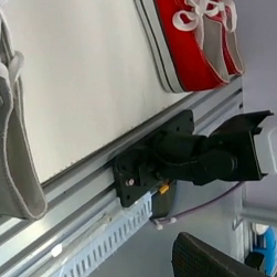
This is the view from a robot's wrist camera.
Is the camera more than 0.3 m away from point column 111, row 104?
yes

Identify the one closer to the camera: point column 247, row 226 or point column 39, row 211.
point column 39, row 211

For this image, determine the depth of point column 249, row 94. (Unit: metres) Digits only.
0.854

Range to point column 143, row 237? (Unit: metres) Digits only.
0.611

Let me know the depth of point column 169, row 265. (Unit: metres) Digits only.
0.683

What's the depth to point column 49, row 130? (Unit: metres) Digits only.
0.439

